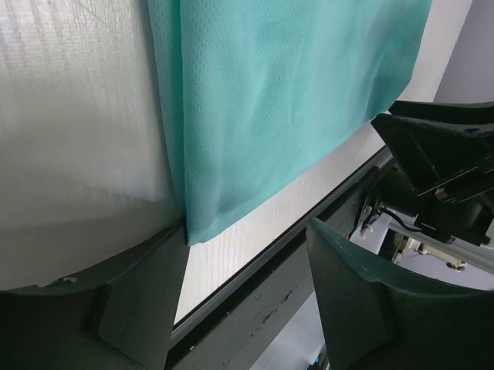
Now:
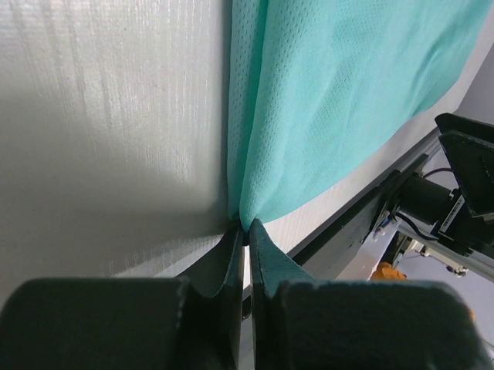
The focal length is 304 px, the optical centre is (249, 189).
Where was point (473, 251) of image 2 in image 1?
[455, 238]
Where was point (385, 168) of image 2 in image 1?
[360, 164]
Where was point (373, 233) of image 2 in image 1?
[360, 229]
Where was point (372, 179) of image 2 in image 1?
[348, 175]
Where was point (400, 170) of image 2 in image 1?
[379, 166]
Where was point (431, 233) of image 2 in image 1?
[415, 224]
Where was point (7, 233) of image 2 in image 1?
out of view
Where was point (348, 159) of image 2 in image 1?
[312, 154]
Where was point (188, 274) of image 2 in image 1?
on the gripper
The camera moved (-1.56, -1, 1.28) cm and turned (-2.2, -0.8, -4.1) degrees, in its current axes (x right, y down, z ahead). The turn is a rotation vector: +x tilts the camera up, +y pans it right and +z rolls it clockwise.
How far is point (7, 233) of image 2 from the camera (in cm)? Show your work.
Match in image 1: out of view, so can't triangulate
Estimated depth ≈ 6.6 cm
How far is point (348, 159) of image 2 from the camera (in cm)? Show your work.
Match in image 1: (312, 154)
Lens distortion: small
Corrected for the turn = (312, 154) rotated by (2.2, 0.8, 4.1) degrees = (320, 147)
Disparity in x = 320 − 348 = -28 px
Pixels from centre = 320 − 249 = 71 px
Depth = (focal length × move right − pixels from centre × move ahead) ÷ disparity = (304 × (-1.56) − 71 × 1.28) ÷ (-28) = (-474.24 − 90.88) ÷ (-28) = -565.12 ÷ (-28) = 20.2 cm
